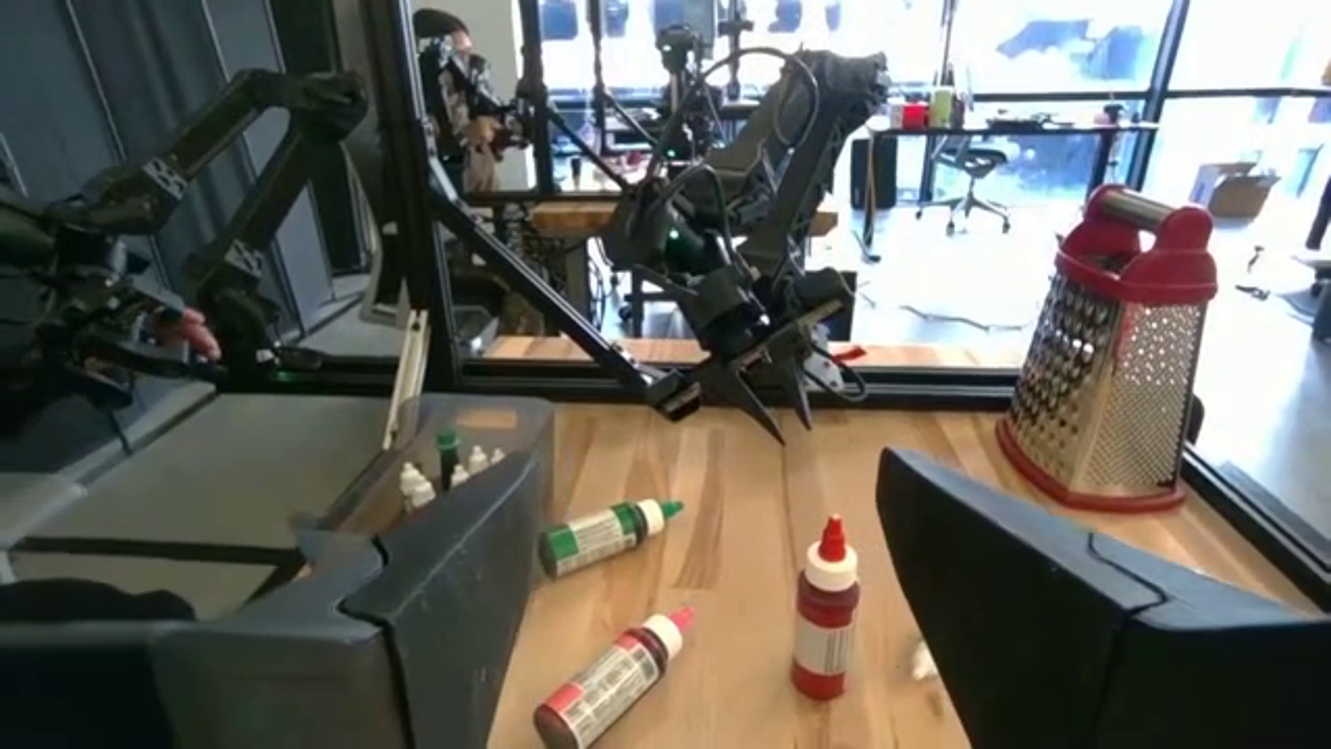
> How much length does the red-handled grater have (cm)? Return JSON.
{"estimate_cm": 25.3}
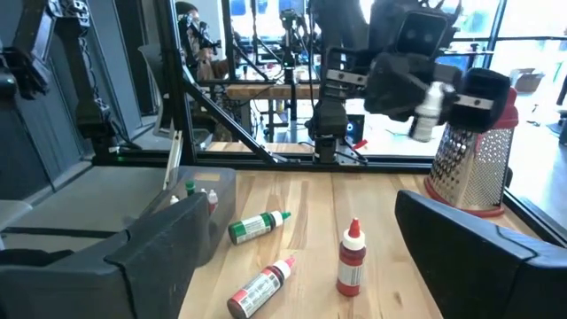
> How much length does the white bottle at pixel (428,111) have (cm)? Return JSON.
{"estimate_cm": 4.8}
